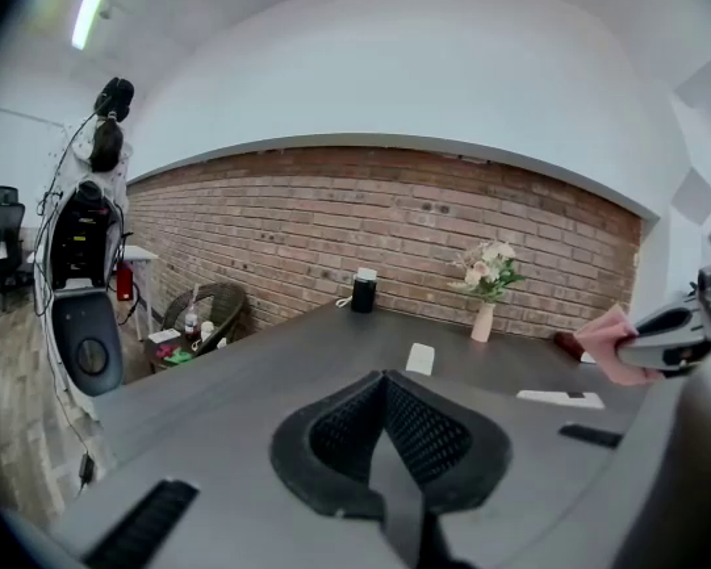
How far does the camera sit from the handset @ 421,358? -> I'd say 35.7 centimeters.
Say whether the spot at pixel 461,104 is located less than 31 centimeters from the camera that shot this. (Y/N) -> N
the camera and the spot at pixel 550,201 less than 20 centimeters apart? (Y/N) -> N
Depth estimate for the spot at pixel 220,204, please. -> I'd say 109.5 centimeters.
Work out how far the spot at pixel 369,393 is from the camera's viewpoint. -> Around 9.0 centimeters.
For this image, determine the depth of the spot at pixel 397,397. -> Approximately 8.8 centimeters.
Could you work out the distance between the handset @ 421,358 and the spot at pixel 220,204? -> The distance is about 139.2 centimeters.
Depth estimate for the spot at pixel 224,116, please. -> Somewhere near 87.3 centimeters.
